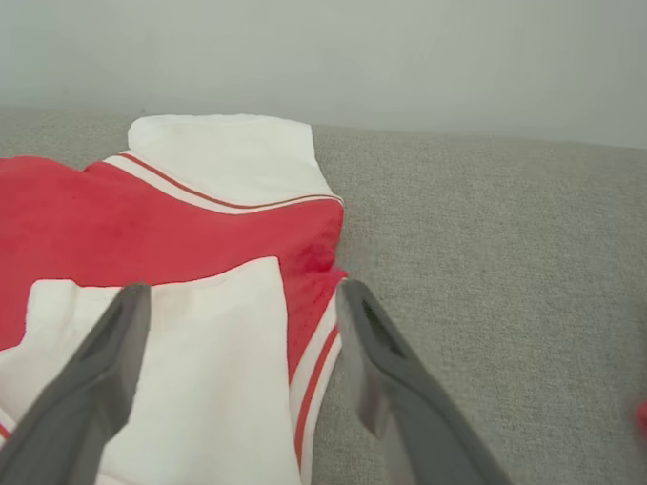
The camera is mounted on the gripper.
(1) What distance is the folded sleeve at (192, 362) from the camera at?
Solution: Close to 19.7 centimetres.
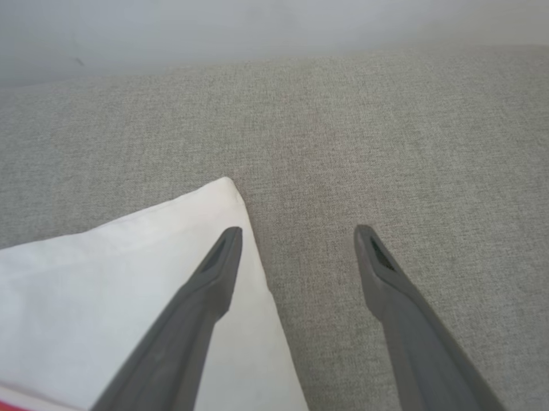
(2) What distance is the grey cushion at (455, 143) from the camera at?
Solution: Close to 15.7 centimetres.
